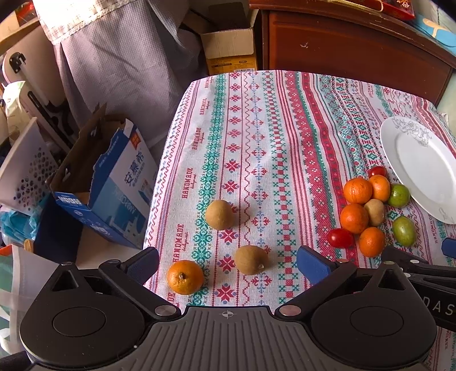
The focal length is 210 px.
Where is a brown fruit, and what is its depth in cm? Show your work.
Location: (250, 259)
Endpoints: (247, 245), (255, 274)
Size in the image = sqrt((255 - 247)^2 + (274 - 245)^2) = 30 px
Actual size ≈ 2.6 cm
Distance = focal length * actual size / size in the image = 210 * 2.6 / 30 = 18.2 cm
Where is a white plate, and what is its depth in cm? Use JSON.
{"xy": [409, 160], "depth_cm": 22.9}
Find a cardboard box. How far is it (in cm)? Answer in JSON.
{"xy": [103, 182], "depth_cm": 37.6}
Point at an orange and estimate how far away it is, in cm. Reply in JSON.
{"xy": [185, 277], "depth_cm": 16.3}
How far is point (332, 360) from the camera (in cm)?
3.7
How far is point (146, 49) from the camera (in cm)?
35.0
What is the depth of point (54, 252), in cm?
43.4
